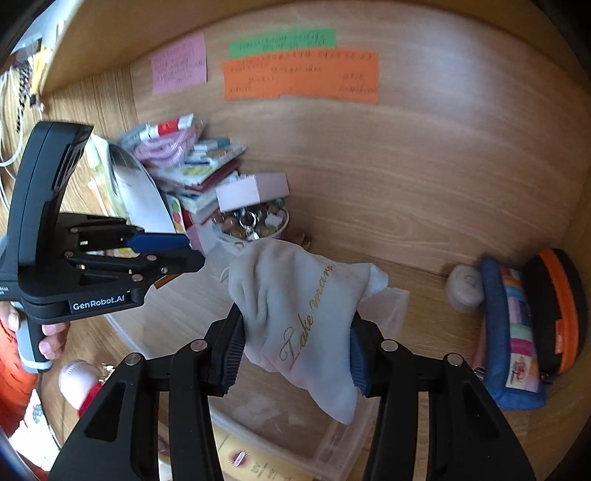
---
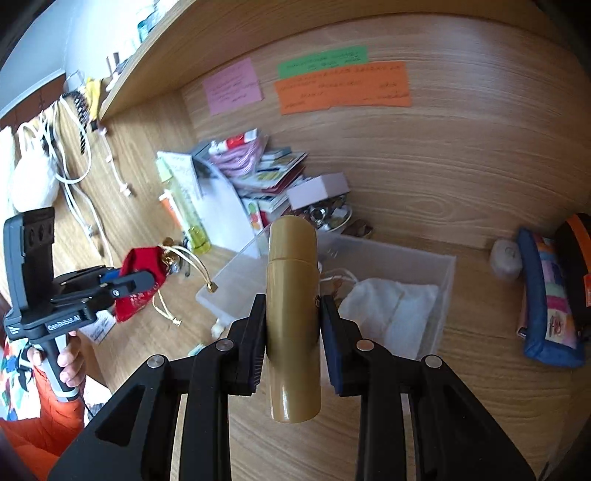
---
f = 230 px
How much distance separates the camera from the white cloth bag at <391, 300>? 8 inches.
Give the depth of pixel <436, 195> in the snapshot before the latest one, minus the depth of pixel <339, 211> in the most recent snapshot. -4 inches.
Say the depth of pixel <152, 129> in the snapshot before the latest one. 10 inches.
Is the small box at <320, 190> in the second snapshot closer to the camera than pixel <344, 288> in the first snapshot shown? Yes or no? No.
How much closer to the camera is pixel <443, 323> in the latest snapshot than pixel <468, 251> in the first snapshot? 4 inches.
